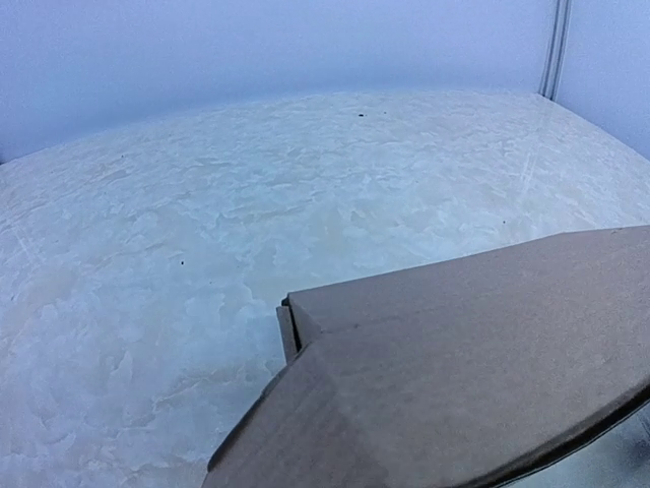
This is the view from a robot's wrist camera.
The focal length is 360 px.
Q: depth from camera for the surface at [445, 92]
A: 0.578 m
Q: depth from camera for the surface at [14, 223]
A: 0.299 m
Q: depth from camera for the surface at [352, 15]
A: 0.512 m
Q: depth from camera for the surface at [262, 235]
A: 0.269 m
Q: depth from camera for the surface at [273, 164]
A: 0.358 m
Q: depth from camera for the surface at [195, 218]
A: 0.289 m
